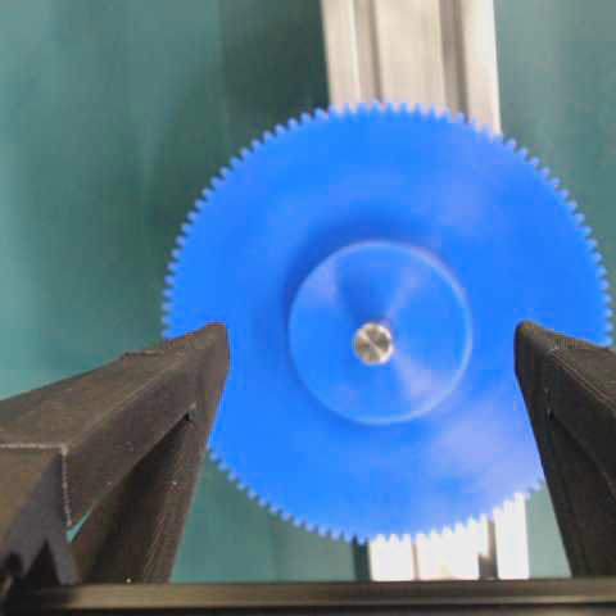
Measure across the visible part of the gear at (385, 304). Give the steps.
True span ≈ 14.6 cm
Edges: (283, 516), (471, 126)
Span in pixels = √((471 - 283)² + (516 - 126)²) = 433 px
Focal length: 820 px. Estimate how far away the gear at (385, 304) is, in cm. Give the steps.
Depth = focal length · true span / span in pixels = 820 · 14.6 / 433 = 27.6 cm
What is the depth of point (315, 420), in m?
0.275
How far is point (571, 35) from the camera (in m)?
0.302
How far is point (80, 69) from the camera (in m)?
0.319
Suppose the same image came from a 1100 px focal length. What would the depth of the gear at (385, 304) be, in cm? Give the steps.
Depth = focal length · true span / span in pixels = 1100 · 14.6 / 433 = 37.1 cm
